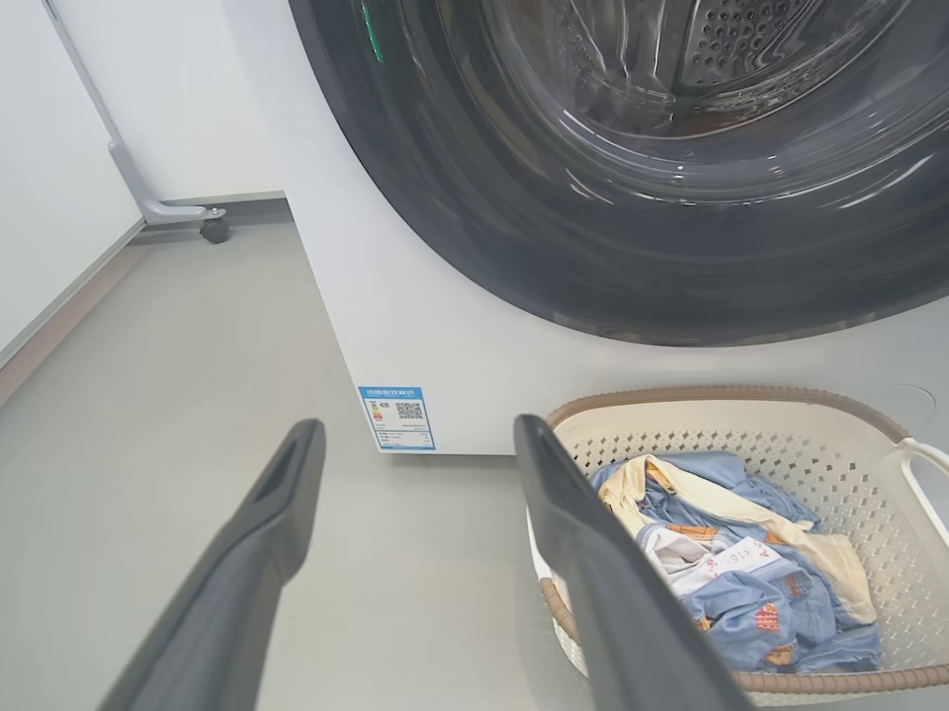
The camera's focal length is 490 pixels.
Looking through the camera, the door is about 307 mm away.
To grasp the blue sticker, the gripper must open about 57 mm.
Between the blue sticker and the basket, the nearer to the camera turns out to be the basket.
